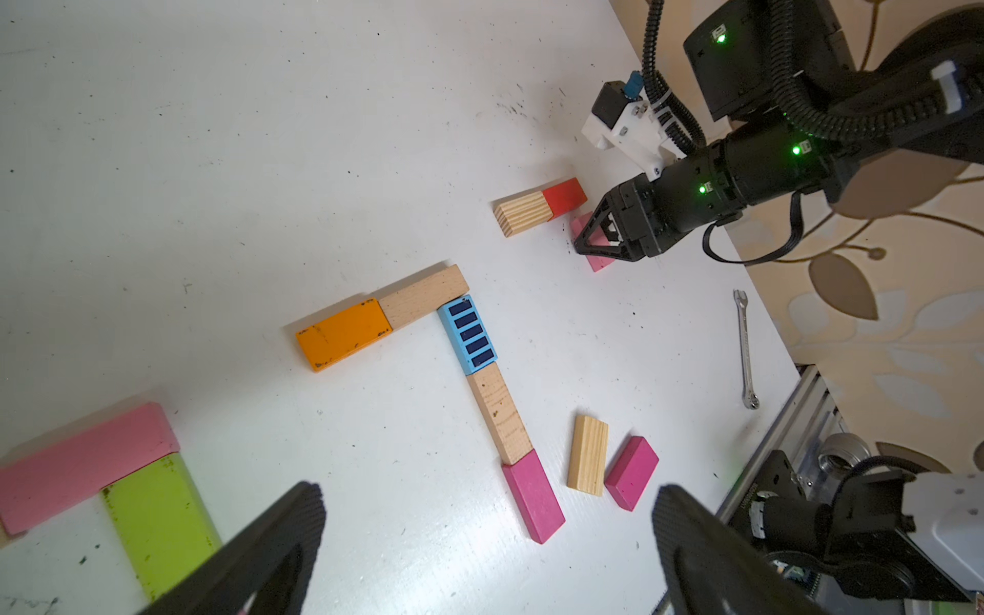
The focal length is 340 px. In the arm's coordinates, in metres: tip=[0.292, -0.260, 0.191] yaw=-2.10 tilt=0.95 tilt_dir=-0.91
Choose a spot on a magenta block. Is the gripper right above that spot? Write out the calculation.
Magenta block: at (627, 481)
Where the gripper would land: (376, 472)
Error right in the image: about 0.224 m
Error up in the image: about -0.012 m
Image right, in the arm's axes = (cos(yaw), sin(yaw)) = (cos(-2.10), sin(-2.10)) = (-0.505, -0.863)
Image up, in the arm's axes = (-sin(yaw), cos(yaw)) = (0.863, -0.505)
Move = error right * image right + error up * image up = 0.224 * (-0.505, -0.863) + (-0.012) * (0.863, -0.505) = (-0.123, -0.187) m
Target = tip + move = (0.292, -0.260) + (-0.123, -0.187) = (0.169, -0.447) m
Distance to move = sqrt((-0.123)^2 + (-0.187)^2) = 0.224 m
Lined up (within 0.02 m)? 0.224 >= 0.02, so no
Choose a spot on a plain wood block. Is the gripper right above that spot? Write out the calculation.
Plain wood block: at (487, 383)
Where the gripper would land: (376, 472)
Error right in the image: about 0.077 m
Error up in the image: about 0.061 m
Image right, in the arm's axes = (cos(yaw), sin(yaw)) = (cos(-2.10), sin(-2.10)) = (-0.505, -0.863)
Image up, in the arm's axes = (-sin(yaw), cos(yaw)) = (0.863, -0.505)
Move = error right * image right + error up * image up = 0.077 * (-0.505, -0.863) + 0.061 * (0.863, -0.505) = (0.014, -0.097) m
Target = tip + move = (0.292, -0.260) + (0.014, -0.097) = (0.306, -0.357) m
Distance to move = sqrt(0.014^2 + (-0.097)^2) = 0.098 m
Lined up (within 0.02 m)? 0.098 >= 0.02, so no
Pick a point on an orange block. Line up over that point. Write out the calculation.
Orange block: at (329, 340)
Where the gripper would land: (376, 472)
Error right in the image: about -0.044 m
Error up in the image: about 0.079 m
Image right, in the arm's axes = (cos(yaw), sin(yaw)) = (cos(-2.10), sin(-2.10)) = (-0.505, -0.863)
Image up, in the arm's axes = (-sin(yaw), cos(yaw)) = (0.863, -0.505)
Move = error right * image right + error up * image up = -0.044 * (-0.505, -0.863) + 0.079 * (0.863, -0.505) = (0.090, -0.002) m
Target = tip + move = (0.292, -0.260) + (0.090, -0.002) = (0.382, -0.262) m
Distance to move = sqrt(0.090^2 + (-0.002)^2) = 0.090 m
Lined up to begin with (within 0.02 m)? 0.090 >= 0.02, so no
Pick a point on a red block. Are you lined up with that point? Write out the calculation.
Red block: at (565, 197)
Where the gripper would land: (376, 472)
Error right in the image: about 0.167 m
Error up in the image: about 0.257 m
Image right, in the arm's axes = (cos(yaw), sin(yaw)) = (cos(-2.10), sin(-2.10)) = (-0.505, -0.863)
Image up, in the arm's axes = (-sin(yaw), cos(yaw)) = (0.863, -0.505)
Move = error right * image right + error up * image up = 0.167 * (-0.505, -0.863) + 0.257 * (0.863, -0.505) = (0.137, -0.274) m
Target = tip + move = (0.292, -0.260) + (0.137, -0.274) = (0.429, -0.534) m
Distance to move = sqrt(0.137^2 + (-0.274)^2) = 0.306 m
Lined up (within 0.02 m)? 0.306 >= 0.02, so no
